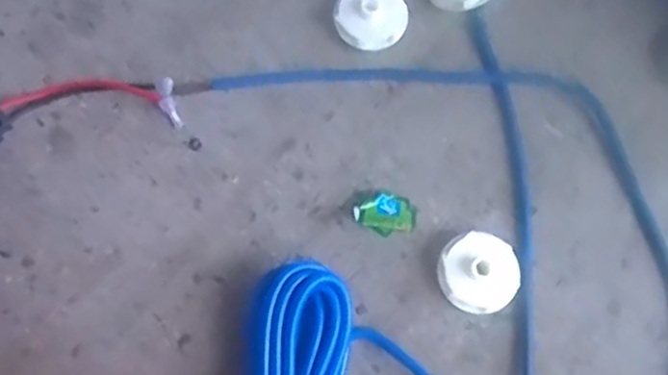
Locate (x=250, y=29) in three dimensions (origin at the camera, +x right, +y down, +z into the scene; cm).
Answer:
(-6.6, -12.5, 55.3)

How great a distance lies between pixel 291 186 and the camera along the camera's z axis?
51.0 centimetres

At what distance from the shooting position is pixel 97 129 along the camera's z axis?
0.53m

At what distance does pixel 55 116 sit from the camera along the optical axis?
1.733 ft

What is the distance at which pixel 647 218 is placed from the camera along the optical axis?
50.9 centimetres

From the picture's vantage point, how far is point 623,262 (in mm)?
500

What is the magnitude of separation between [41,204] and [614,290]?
1.355 ft

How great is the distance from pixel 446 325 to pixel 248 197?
0.546ft

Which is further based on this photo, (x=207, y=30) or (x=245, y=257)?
(x=207, y=30)

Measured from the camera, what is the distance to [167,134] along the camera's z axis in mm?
522

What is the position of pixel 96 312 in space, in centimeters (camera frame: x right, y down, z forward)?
(-16.4, 8.6, 48.6)

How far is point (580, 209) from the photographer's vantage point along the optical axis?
1.676 ft

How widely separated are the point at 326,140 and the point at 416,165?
0.226 feet

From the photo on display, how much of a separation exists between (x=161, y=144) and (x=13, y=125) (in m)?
0.11

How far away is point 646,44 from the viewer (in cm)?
54.3

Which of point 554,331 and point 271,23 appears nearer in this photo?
point 554,331

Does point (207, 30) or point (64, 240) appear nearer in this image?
point (64, 240)

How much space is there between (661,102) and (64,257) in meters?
0.45

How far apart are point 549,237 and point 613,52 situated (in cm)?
15.8

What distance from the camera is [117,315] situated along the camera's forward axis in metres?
0.49

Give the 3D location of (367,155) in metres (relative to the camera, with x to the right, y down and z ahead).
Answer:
(0.025, -0.024, 0.520)
